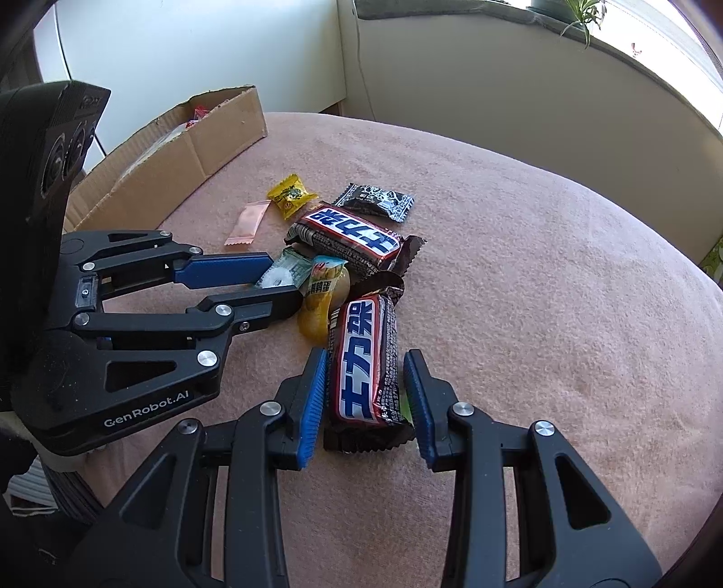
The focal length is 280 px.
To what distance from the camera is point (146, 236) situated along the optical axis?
4.72 inches

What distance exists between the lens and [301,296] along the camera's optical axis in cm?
14.1

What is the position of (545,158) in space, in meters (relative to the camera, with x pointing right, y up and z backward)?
(0.421, 0.292, -0.493)

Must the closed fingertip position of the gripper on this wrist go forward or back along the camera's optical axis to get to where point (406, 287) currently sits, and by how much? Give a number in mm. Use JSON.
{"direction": "forward", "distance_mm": 20}

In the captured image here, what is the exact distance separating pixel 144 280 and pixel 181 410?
0.270 feet

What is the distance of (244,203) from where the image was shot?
0.20m

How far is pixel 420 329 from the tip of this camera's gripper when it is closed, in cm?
3.2

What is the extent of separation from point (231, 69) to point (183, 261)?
1.515 ft

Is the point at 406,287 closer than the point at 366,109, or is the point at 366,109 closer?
the point at 406,287

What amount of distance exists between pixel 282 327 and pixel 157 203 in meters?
0.17

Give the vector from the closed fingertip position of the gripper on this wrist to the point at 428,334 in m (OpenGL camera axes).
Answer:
(0.031, 0.013, -0.004)

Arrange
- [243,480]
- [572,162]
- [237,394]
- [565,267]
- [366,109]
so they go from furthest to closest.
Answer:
[366,109] → [572,162] → [565,267] → [237,394] → [243,480]

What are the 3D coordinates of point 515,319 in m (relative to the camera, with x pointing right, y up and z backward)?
(0.081, -0.018, -0.132)

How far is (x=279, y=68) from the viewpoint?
43.4 cm

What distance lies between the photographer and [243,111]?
0.23 meters

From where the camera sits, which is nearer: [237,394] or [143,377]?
[143,377]

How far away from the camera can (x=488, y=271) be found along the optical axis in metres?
0.15

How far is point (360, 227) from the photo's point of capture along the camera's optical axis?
5.93 inches

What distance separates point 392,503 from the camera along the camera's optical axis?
88 mm

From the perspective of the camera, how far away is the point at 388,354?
105 mm

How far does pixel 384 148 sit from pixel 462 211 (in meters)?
0.10

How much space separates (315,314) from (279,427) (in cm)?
6.2

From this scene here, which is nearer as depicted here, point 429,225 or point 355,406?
point 355,406

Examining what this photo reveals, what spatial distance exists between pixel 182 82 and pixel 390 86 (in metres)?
0.48

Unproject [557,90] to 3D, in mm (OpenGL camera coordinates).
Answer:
(403, 403, -358)

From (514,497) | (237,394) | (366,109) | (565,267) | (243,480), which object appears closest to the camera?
(243,480)

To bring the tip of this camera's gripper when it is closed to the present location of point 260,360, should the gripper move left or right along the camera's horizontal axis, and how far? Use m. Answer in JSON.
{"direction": "left", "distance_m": 0.052}
